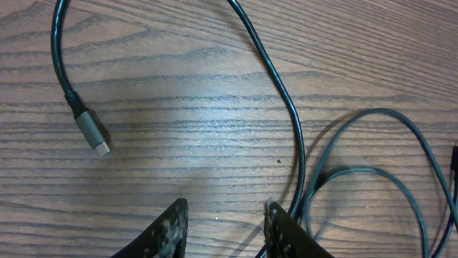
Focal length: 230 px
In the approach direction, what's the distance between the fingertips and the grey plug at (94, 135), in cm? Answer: 5.3 cm.
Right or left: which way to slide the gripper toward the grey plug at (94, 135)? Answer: Left.
